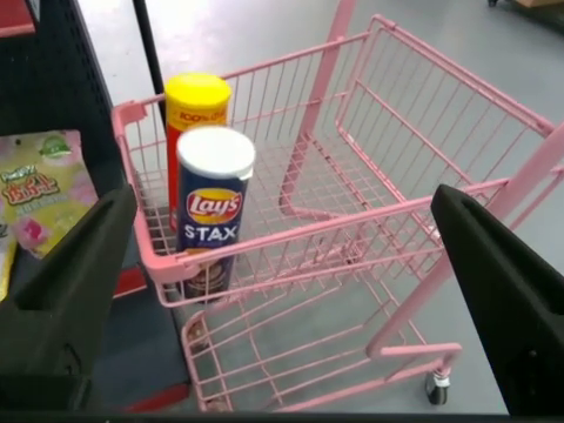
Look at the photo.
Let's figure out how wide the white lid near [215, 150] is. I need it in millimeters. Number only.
64
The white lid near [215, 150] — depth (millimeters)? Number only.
314
